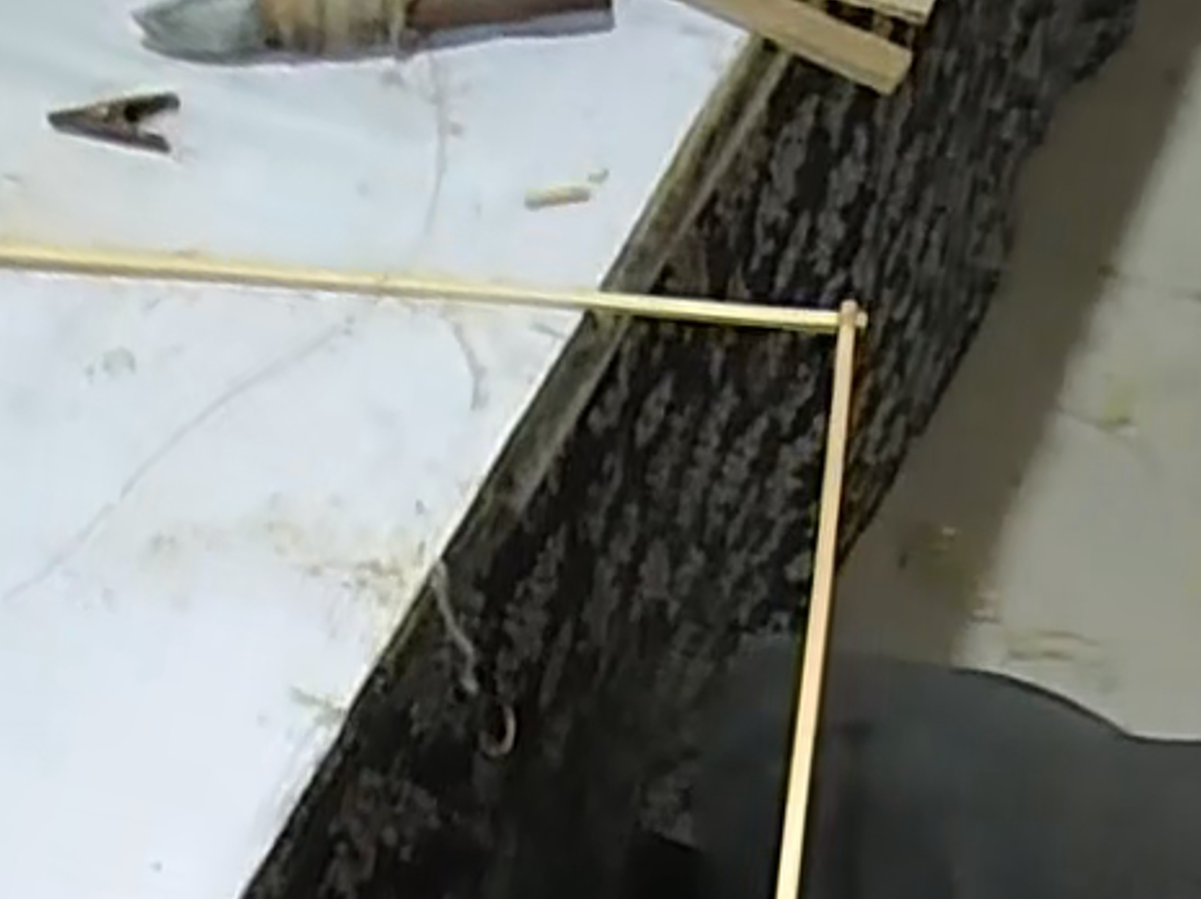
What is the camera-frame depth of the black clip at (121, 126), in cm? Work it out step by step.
Edges: (47, 114), (167, 134)
True size across the view ≈ 3.7 cm
Size in pixels = √((167 - 47)² + (134 - 114)²) = 122 px
Focal length ≈ 1720 px
Depth = focal length × true size / size in pixels = 1720 × 3.7 / 122 = 52.2 cm
